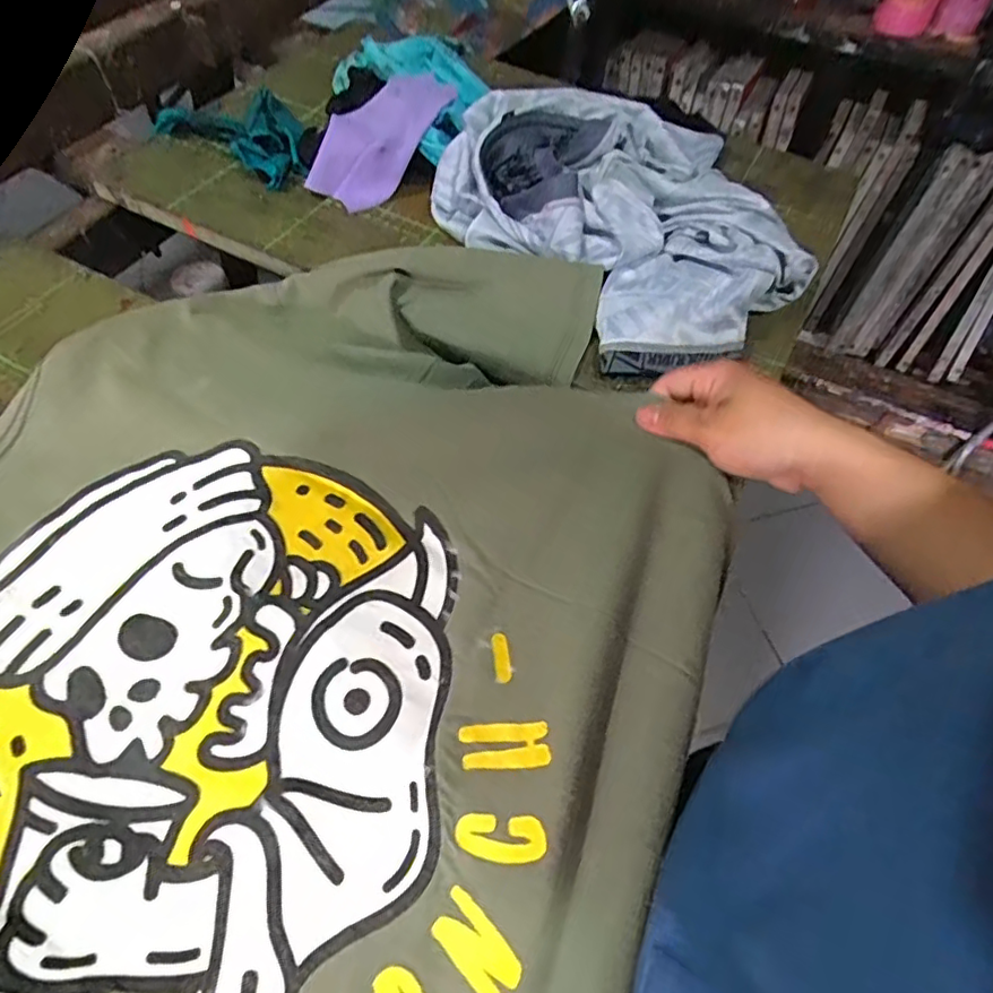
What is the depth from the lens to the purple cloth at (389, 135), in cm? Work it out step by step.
Opposite edges: (429, 73), (344, 208)
True span across the line of sight ≈ 13.8 cm
Apparent span = sqrt((429 - 344)^2 + (208 - 73)^2) = 160 px
Focal length ≈ 640 px
Depth = focal length * true span / apparent span = 640 * 13.8 / 160 = 55.2 cm
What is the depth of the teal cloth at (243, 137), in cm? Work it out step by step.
Opposite edges: (163, 108), (303, 175)
True span across the line of sight ≈ 14.0 cm
Apparent span = sqrt((303 - 163)^2 + (175 - 108)^2) = 155 px
Depth = focal length * true span / apparent span = 640 * 14.0 / 155 = 57.8 cm
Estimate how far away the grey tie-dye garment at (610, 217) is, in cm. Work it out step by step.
Opposite edges: (470, 107), (743, 350)
True span across the line of sight ≈ 28.8 cm
Apparent span = sqrt((743 - 470)^2 + (350 - 107)^2) = 365 px
Depth = focal length * true span / apparent span = 640 * 28.8 / 365 = 50.5 cm
